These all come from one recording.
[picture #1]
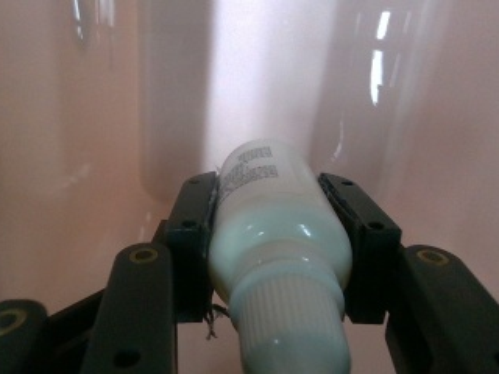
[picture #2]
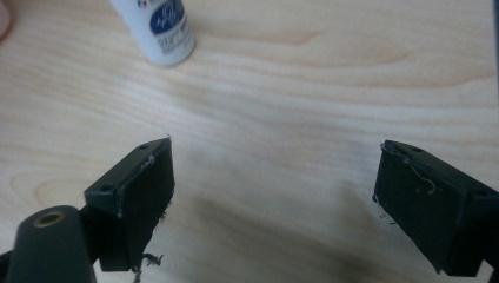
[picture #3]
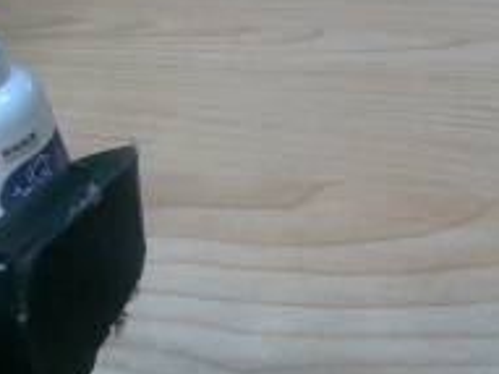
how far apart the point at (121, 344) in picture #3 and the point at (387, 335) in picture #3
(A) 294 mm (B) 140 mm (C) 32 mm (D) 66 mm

D

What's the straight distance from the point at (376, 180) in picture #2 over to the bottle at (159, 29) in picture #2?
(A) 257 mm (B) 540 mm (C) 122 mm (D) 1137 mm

C

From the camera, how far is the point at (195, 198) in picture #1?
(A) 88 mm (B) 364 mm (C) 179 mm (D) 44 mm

A

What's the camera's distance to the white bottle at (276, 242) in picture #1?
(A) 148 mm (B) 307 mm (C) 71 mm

C

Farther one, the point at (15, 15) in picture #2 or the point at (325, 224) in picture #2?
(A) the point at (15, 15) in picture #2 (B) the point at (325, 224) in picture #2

A

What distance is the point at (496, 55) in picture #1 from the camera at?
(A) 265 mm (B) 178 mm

B

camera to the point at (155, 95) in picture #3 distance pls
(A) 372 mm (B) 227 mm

B

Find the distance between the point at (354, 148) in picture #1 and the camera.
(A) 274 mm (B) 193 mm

B

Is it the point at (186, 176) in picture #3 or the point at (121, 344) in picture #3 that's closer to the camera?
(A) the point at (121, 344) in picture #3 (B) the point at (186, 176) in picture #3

A

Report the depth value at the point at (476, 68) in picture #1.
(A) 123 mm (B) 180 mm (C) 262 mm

B

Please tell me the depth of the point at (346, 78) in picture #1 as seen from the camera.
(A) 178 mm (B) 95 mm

A

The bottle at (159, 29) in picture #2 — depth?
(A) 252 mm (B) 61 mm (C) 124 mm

C

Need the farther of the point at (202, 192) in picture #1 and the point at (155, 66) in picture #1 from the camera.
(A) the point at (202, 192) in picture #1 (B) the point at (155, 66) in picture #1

B

